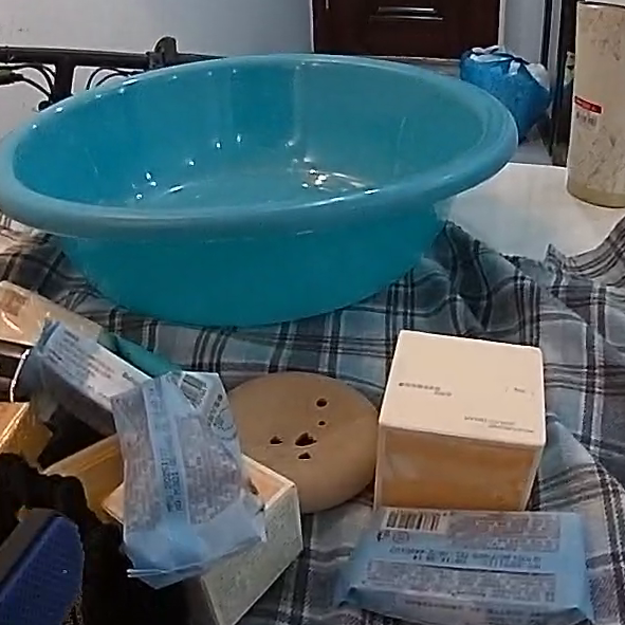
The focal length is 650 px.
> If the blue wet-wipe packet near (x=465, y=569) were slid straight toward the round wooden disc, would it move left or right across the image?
left
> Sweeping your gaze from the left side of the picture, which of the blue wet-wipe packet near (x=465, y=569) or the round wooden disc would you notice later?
the blue wet-wipe packet
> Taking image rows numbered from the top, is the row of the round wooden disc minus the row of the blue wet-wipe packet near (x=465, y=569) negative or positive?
negative
